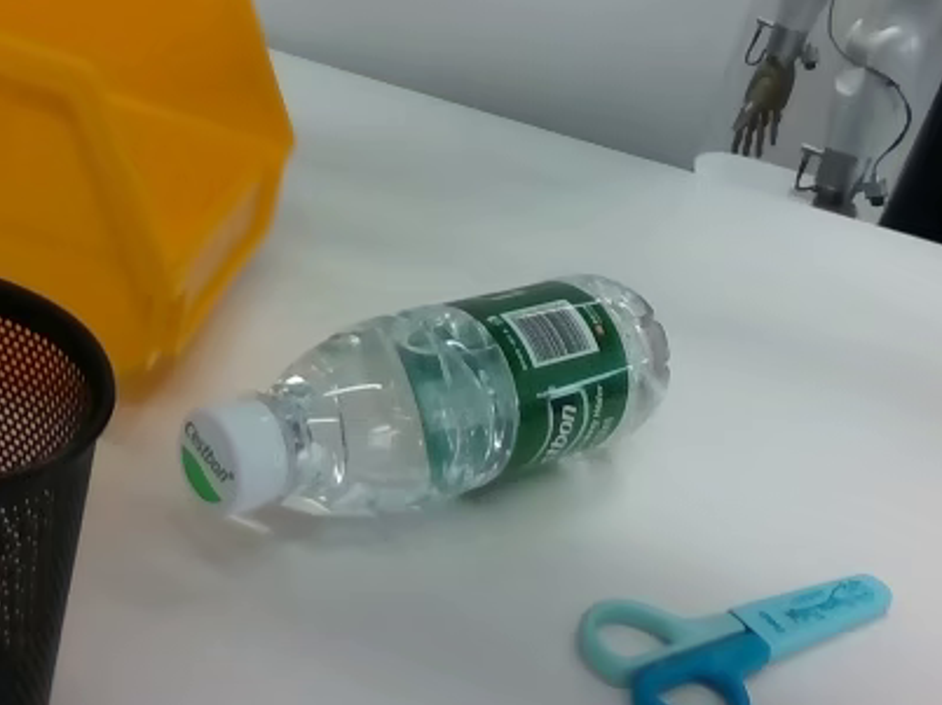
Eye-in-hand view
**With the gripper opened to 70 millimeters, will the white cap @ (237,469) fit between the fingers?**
yes

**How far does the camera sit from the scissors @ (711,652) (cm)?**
The range from the camera to the scissors @ (711,652) is 40.4 centimeters.

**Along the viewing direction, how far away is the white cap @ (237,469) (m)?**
The white cap @ (237,469) is at a depth of 0.384 meters.

